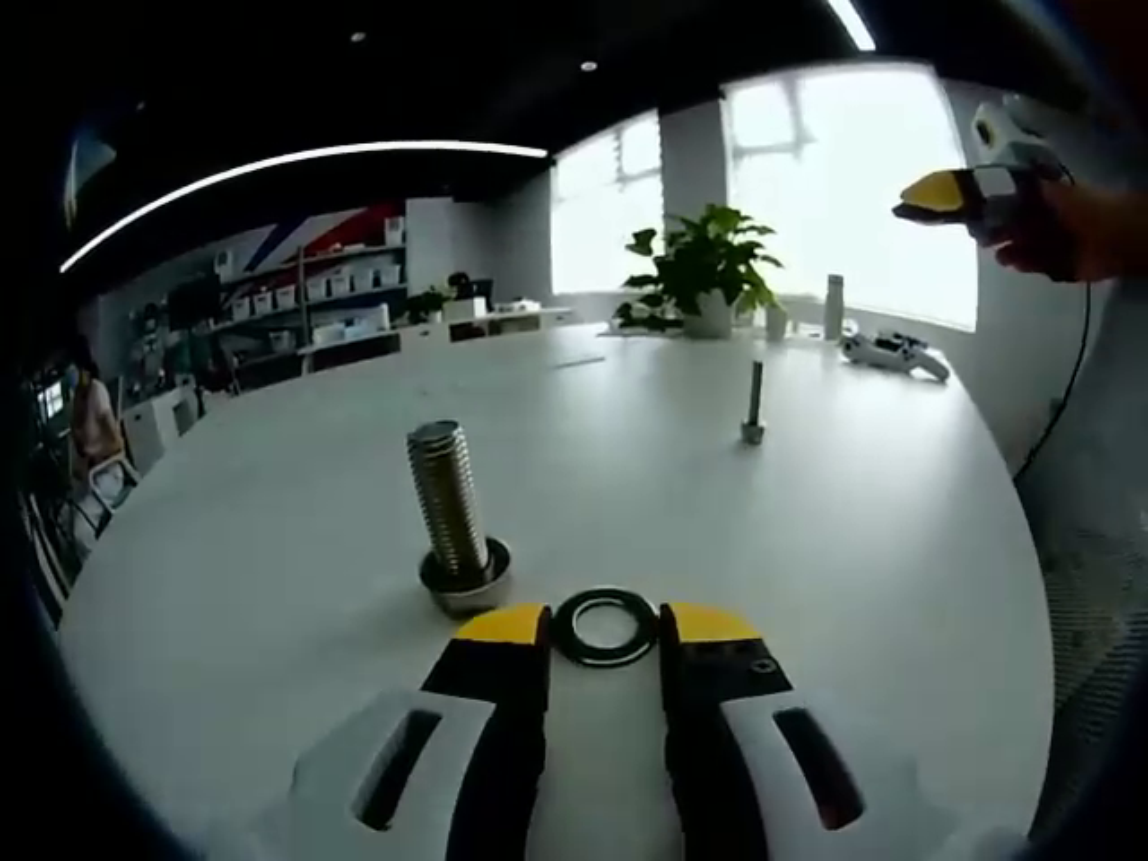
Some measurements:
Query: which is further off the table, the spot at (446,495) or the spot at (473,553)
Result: spot at (446,495)
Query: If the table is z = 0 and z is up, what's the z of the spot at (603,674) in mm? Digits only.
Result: 0
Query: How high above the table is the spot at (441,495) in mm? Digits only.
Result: 48
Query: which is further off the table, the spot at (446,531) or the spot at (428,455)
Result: spot at (428,455)
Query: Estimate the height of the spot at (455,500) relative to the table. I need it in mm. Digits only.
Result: 45
